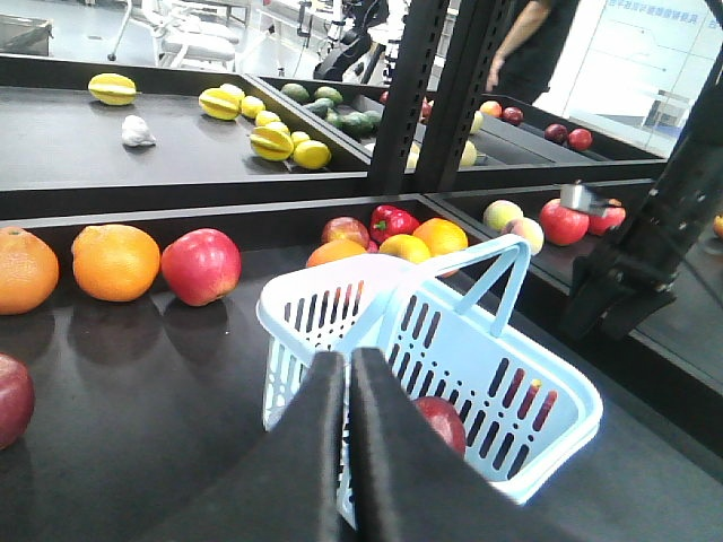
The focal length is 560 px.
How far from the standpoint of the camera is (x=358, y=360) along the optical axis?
113 mm

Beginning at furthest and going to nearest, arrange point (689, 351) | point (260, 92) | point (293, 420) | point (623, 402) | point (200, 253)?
1. point (260, 92)
2. point (689, 351)
3. point (623, 402)
4. point (200, 253)
5. point (293, 420)

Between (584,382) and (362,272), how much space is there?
0.772 ft

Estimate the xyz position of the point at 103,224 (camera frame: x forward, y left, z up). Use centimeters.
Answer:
(70.7, 30.4, 2.8)

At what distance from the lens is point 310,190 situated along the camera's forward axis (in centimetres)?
101.2

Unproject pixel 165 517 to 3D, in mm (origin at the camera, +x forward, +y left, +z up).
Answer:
(452, 143, -219)

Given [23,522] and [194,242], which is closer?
[23,522]

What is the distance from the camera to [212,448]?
0.521 meters

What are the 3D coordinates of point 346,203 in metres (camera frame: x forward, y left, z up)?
(0.942, -0.003, 0.072)

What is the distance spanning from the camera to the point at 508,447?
21.89 inches

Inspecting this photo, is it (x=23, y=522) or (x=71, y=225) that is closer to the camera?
(x=23, y=522)

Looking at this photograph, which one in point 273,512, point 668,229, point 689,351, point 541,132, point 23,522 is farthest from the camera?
point 541,132

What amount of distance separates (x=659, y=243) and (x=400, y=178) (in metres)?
0.550

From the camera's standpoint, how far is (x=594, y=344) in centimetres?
78.3

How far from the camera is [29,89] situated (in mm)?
1302

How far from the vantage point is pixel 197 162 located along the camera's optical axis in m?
1.133

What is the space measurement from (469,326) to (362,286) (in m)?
0.123

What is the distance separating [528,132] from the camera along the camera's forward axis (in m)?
1.876

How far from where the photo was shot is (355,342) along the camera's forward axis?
410 millimetres

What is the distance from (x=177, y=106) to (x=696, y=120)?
4.003 feet

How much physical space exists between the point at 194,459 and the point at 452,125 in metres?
0.757

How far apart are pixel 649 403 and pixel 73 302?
735mm

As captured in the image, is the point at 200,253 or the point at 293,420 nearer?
the point at 293,420
